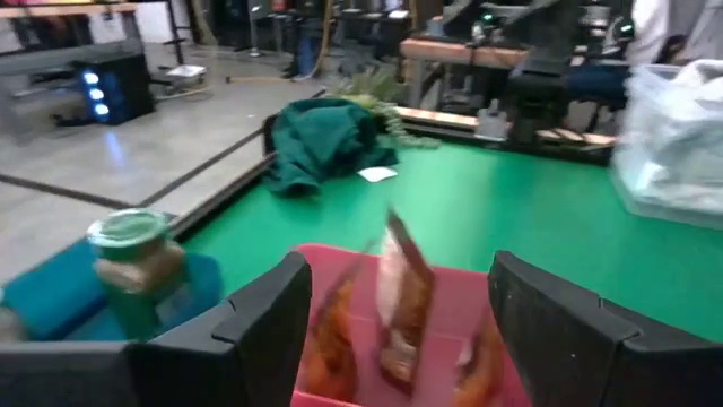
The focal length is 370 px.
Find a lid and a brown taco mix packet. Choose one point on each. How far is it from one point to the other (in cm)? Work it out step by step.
Lid: pixel (131, 226), depth ~ 24.7 cm
Brown taco mix packet: pixel (404, 277), depth ~ 21.7 cm
Gap across the image ~ 18.4 cm
Depth gap = 24.7 - 21.7 = 3.0 cm
Total distance = sqrt(gap across the image**2 + depth gap**2) = sqrt(18.4**2 + 3.0**2) = 18.6 cm
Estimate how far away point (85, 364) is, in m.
0.035
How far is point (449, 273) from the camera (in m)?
0.288
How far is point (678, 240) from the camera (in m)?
0.459
